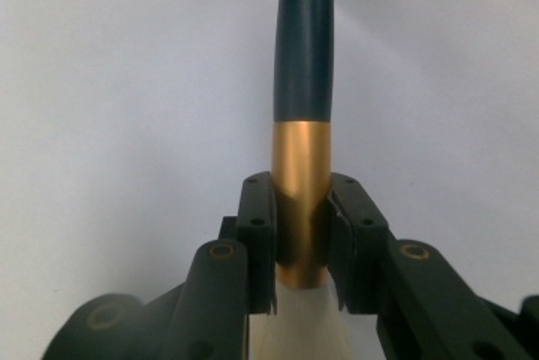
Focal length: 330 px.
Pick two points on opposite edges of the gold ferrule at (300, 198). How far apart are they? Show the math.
Physical span ~ 4.4 cm
Edge pixels: (300, 122), (300, 287)
Span in the image = 287 - 122 = 165 px
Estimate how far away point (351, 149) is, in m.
0.145
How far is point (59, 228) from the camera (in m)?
0.156
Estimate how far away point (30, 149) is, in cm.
16.3
